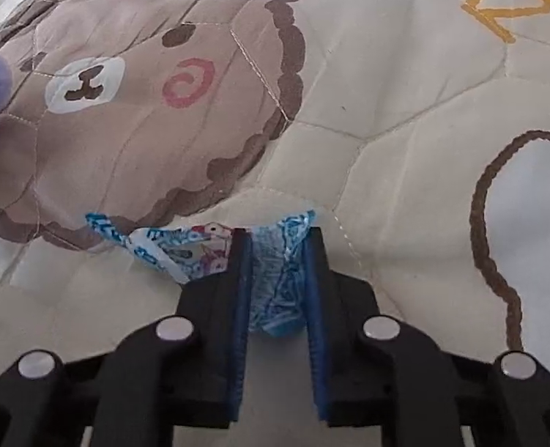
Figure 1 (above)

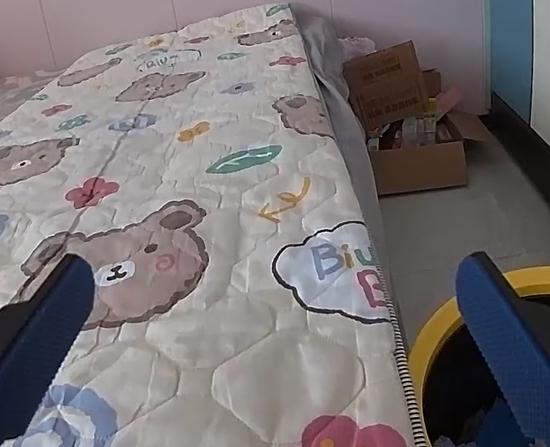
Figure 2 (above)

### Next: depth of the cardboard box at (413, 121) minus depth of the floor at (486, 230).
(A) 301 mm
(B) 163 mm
A

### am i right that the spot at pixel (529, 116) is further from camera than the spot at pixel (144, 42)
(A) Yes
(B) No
B

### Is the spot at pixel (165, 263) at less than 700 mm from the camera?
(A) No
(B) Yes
B

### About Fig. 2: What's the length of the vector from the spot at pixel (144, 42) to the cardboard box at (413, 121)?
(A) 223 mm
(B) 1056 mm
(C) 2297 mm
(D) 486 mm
B

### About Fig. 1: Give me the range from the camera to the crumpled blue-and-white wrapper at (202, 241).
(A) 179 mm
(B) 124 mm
B

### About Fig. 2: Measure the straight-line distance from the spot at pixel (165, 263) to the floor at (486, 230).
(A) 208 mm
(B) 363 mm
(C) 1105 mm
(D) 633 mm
C

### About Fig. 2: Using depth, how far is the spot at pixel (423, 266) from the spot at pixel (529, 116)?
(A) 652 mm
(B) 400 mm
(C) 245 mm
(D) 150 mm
A

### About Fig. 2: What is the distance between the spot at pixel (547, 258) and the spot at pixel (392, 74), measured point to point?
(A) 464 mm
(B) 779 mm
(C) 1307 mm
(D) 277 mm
B

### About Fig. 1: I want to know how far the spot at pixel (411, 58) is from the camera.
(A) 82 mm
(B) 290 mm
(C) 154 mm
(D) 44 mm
C

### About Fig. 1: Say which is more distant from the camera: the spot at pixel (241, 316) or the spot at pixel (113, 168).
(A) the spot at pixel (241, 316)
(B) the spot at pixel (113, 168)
B

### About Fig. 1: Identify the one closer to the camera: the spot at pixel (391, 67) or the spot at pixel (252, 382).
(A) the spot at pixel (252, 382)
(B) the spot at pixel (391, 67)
A

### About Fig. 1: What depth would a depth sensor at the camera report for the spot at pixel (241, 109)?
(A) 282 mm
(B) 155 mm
B

